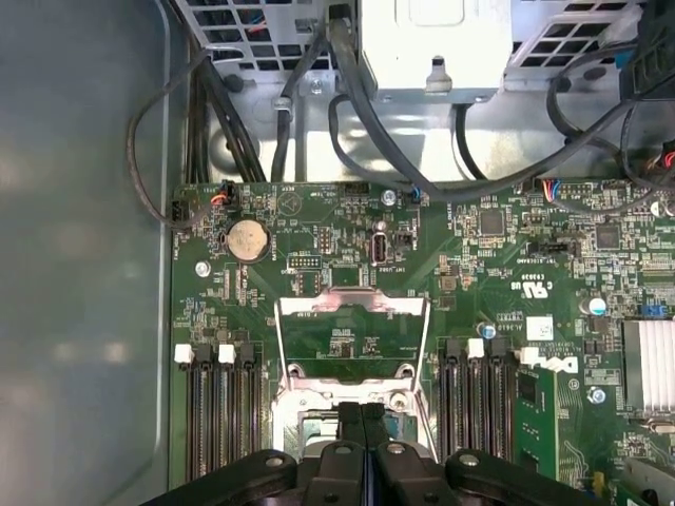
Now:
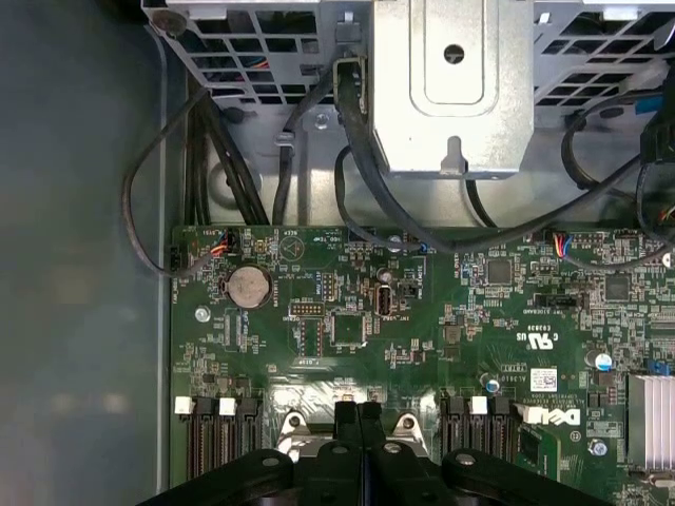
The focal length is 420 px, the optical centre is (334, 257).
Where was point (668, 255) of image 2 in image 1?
[656, 204]
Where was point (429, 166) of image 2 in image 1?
[415, 83]
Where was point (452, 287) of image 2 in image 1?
[447, 238]
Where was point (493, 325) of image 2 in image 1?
[487, 274]
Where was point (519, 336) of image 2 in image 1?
[513, 285]
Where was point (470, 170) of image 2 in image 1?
[454, 87]
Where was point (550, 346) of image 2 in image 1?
[544, 294]
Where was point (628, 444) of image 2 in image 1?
[626, 391]
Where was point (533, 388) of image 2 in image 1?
[529, 337]
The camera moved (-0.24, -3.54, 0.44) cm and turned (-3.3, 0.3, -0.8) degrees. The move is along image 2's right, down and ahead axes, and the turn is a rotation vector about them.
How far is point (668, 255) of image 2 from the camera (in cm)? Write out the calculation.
In image 1: (656, 204)
Lens distortion: small
Corrected for the turn = (656, 204) rotated by (3.3, -0.3, 0.8) degrees = (656, 184)
Parallax in y = 184 - 255 = -71 px
Pixels from centre = 184 - 257 = -73 px
Depth = (focal length * move down - pixels from centre * move ahead) / parallax = (420 * (-3.54) - (-73) * 0.44) / (-71) = (-1486.8 - (-32.12)) / (-71) = -1454.68 / (-71) = 20.5 cm
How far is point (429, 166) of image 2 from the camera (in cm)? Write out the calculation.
In image 1: (415, 83)
Lens distortion: small
Corrected for the turn = (415, 83) rotated by (3.3, -0.3, 0.8) degrees = (417, 55)
Parallax in y = 55 - 166 = -111 px
Pixels from centre = 55 - 257 = -202 px
Depth = (focal length * move down - pixels from centre * move ahead) / parallax = (420 * (-3.54) - (-202) * 0.44) / (-111) = (-1486.8 - (-88.88)) / (-111) = -1397.92 / (-111) = 12.6 cm
